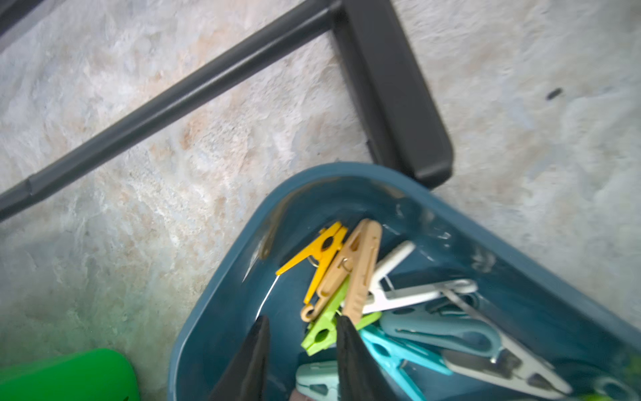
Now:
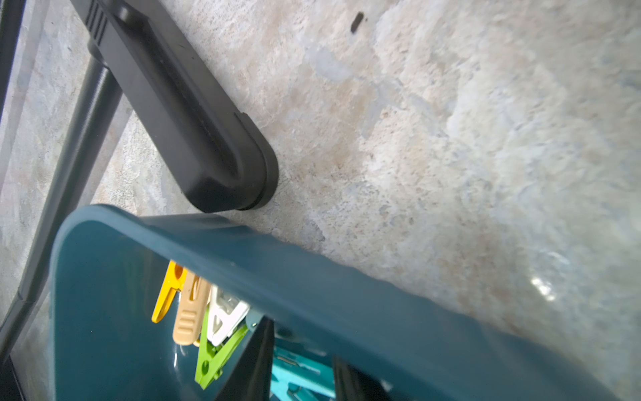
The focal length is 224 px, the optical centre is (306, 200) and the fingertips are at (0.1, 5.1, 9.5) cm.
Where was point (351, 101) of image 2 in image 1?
[528, 148]
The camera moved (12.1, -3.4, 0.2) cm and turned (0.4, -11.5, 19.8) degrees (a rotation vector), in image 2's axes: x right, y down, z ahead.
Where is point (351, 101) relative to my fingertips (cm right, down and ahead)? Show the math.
Same point in image 1: (528, 148)
Lens distortion: small
Without the rotation = (528, 148) rotated by (-0.4, 11.5, -19.8) degrees = (596, 37)
Parallax in x = 596 - 351 = 245 px
Pixels from centre = 596 - 306 = 290 px
Depth = (focal length × move right - pixels from centre × move ahead) / parallax = (224 × 12.1 - 290 × 0.2) / 245 = (2710.4 - 58) / 245 = 2652.4 / 245 = 10.8 cm
Right of the camera ≈ 2.2 cm
Down from the camera ≈ -4.5 cm
Offset = (right, down, depth) - fingertips = (2.2, -4.5, 10.8) - (0.1, 5.1, 9.5) = (2.1, -9.6, 1.3) cm
Would the fingertips close on that exact spot? no
